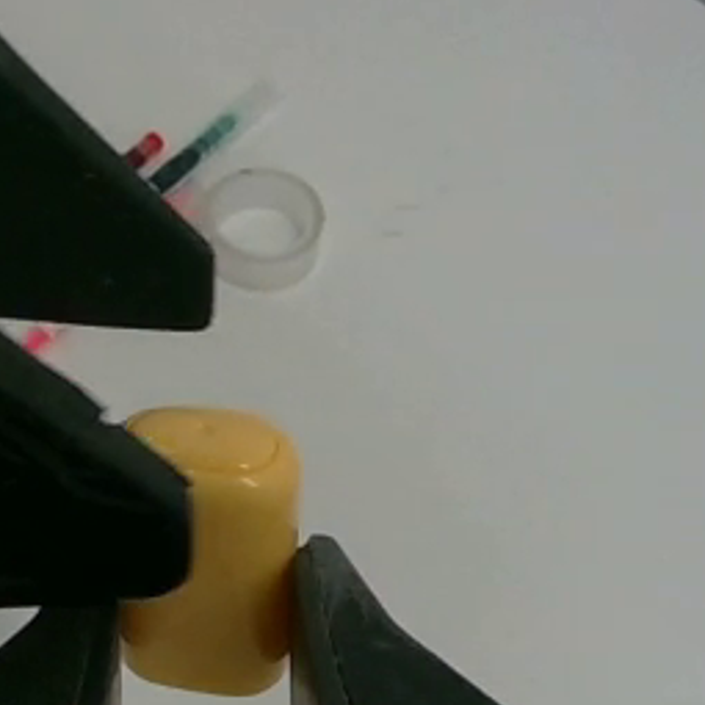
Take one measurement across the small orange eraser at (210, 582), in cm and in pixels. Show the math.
Actual size ≈ 3.7 cm
Edge pixels: (207, 688), (215, 409)
Apparent size = sqrt((215 - 207)^2 + (688 - 409)^2) = 279 px
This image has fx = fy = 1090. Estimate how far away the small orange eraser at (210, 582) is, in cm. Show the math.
Depth = focal length * actual size / apparent size = 1090 * 3.7 / 279 = 14.5 cm
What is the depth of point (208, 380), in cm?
42.3
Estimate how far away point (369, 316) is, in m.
0.441
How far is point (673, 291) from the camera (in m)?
0.453
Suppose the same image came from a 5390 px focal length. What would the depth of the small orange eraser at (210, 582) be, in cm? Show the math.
Depth = focal length * actual size / apparent size = 5390 * 3.7 / 279 = 71.5 cm
